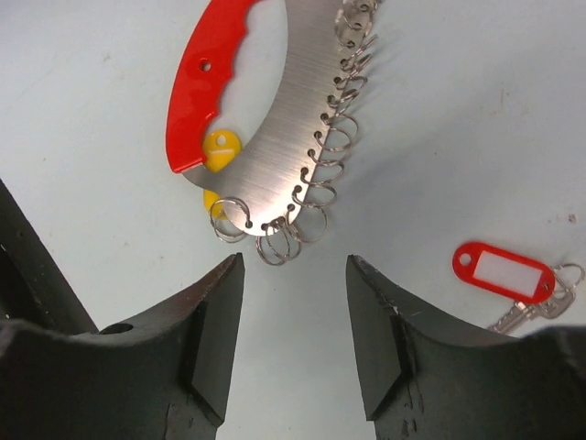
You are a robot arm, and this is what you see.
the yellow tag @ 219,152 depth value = 19.4 cm
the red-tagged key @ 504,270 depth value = 17.8 cm
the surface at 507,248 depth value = 18.0 cm
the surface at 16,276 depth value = 22.2 cm
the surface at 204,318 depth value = 8.7 cm
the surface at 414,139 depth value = 18.4 cm
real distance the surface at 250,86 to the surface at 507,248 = 15.8 cm
